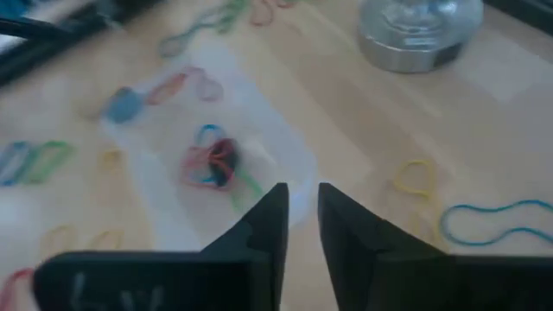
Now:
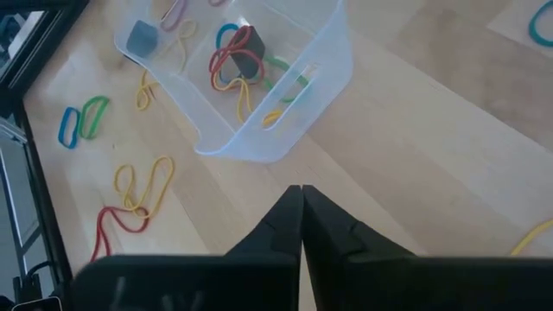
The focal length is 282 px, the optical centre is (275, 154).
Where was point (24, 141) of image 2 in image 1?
out of view
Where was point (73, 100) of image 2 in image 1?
[30, 134]
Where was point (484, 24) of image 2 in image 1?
[411, 207]
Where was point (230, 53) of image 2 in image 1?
[207, 160]
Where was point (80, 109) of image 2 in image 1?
[35, 148]
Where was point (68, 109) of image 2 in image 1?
[21, 143]
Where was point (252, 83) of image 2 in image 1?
[220, 190]
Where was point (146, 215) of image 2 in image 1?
hidden
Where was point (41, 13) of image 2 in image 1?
[26, 37]
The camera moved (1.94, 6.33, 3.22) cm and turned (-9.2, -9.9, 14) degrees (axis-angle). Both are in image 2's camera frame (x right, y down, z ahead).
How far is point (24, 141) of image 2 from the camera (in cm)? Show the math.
Match in image 1: out of view, so can't triangulate
Depth ≈ 46.9 cm
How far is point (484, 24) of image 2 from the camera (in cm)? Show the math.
Match in image 1: (411, 207)
Lens distortion: small
Without the rotation = (411, 207) rotated by (9.2, 9.9, -14) degrees = (480, 121)
Shift in y = 121 - 24 = 97 px
Pixels from centre = 121 - 154 = -33 px
Depth = (focal length * move down - pixels from centre * move ahead) / shift = (282 * 6.33 - (-33) * 3.22) / 97 = (1785.06 - (-106.26)) / 97 = 1891.32 / 97 = 19.5 cm
